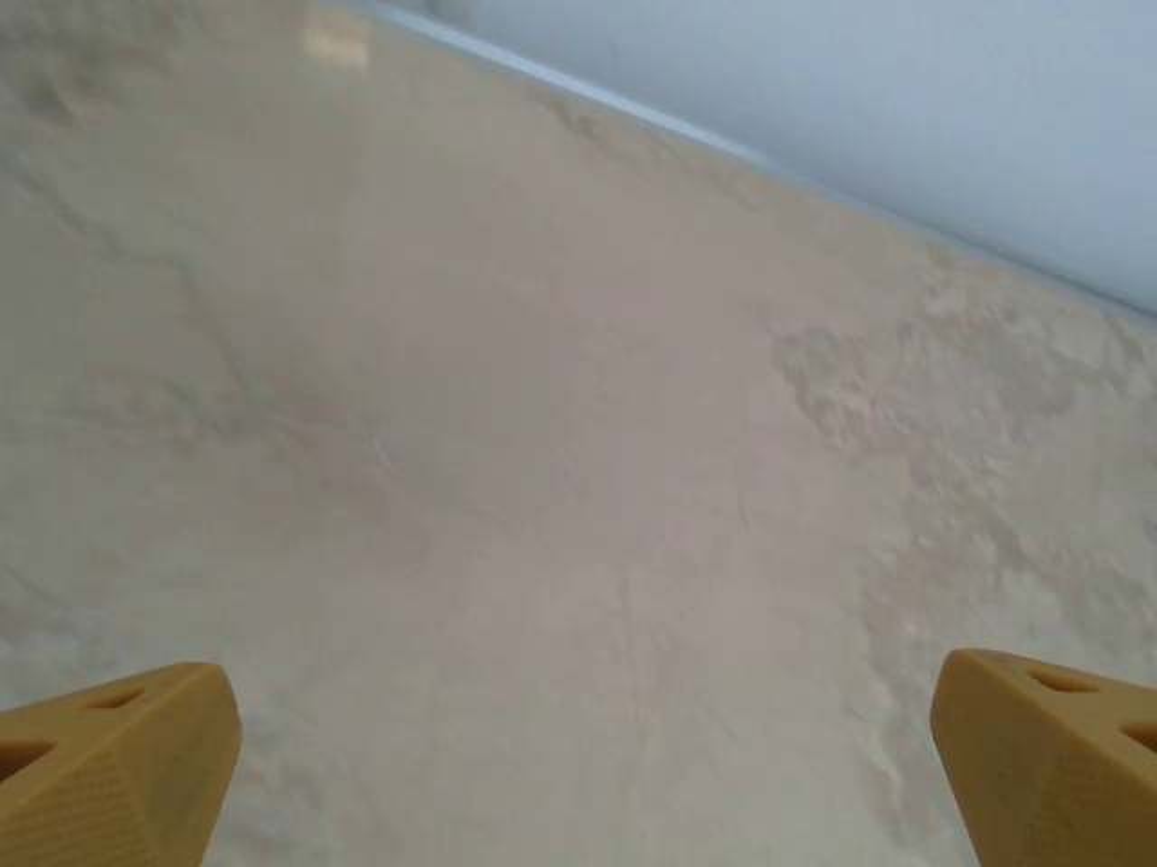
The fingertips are 168 mm off the work surface.
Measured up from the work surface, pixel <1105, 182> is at 51 mm.
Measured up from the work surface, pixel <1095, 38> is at 124 mm.
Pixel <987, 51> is 92 mm above the work surface.
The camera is 260 mm above the work surface.
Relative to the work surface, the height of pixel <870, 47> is 65 mm.
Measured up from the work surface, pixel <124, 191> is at 0 mm.
